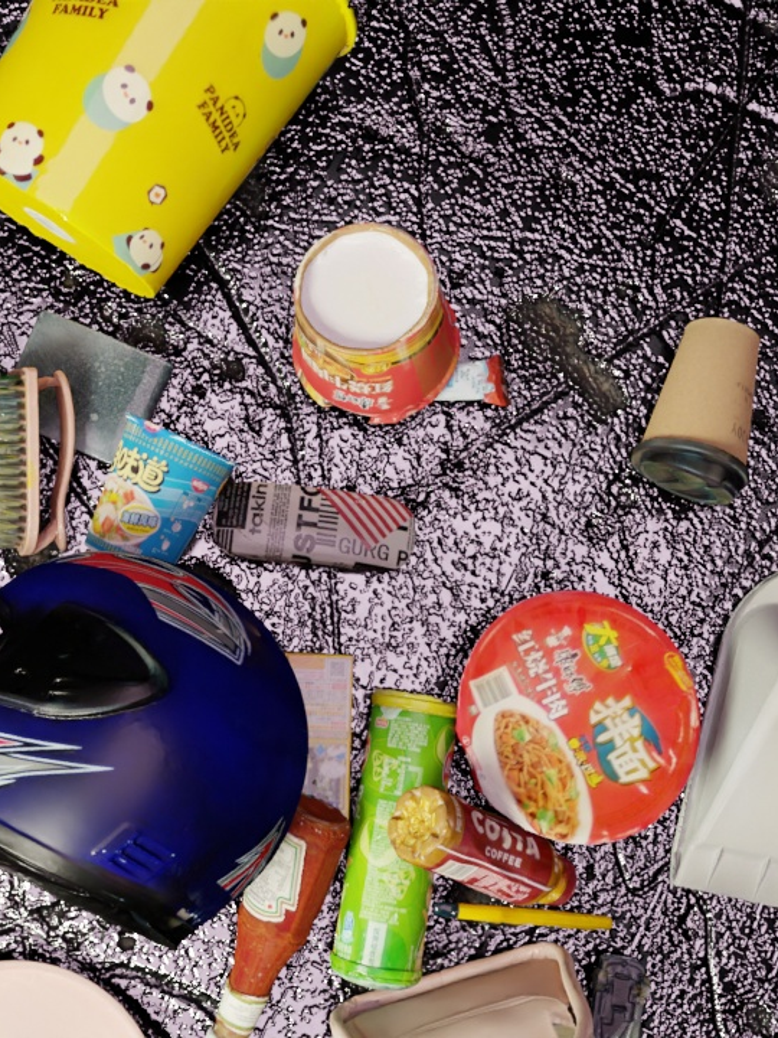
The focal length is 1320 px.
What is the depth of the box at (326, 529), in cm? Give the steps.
Edge pixels: (212, 517), (413, 536)
Real size parallel to the image plane ~ 16.0 cm
Size in the image = sqrt((413 - 212)**2 + (536 - 517)**2) = 202 px
Distance = focal length * real size / size in the image = 1320 * 16.0 / 202 = 104.6 cm
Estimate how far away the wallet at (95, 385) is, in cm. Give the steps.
Edge pixels: (18, 359), (151, 416)
Real size parallel to the image plane ~ 11.7 cm
Size in the image = sqrt((151 - 18)**2 + (416 - 359)**2) = 145 px
Distance = focal length * real size / size in the image = 1320 * 11.7 / 145 = 106.5 cm
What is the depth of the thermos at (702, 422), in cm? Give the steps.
Edge pixels: (748, 327), (677, 496)
Real size parallel to the image plane ~ 14.7 cm
Size in the image = sqrt((748 - 677)**2 + (496 - 327)**2) = 183 px
Distance = focal length * real size / size in the image = 1320 * 14.7 / 183 = 106.0 cm
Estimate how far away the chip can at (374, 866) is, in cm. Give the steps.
Edge pixels: (418, 693), (372, 989)
Real size parallel to the image plane ~ 23.0 cm
Size in the image = sqrt((418 - 372)**2 + (989 - 693)**2) = 300 px
Distance = focal length * real size / size in the image = 1320 * 23.0 / 300 = 101.2 cm
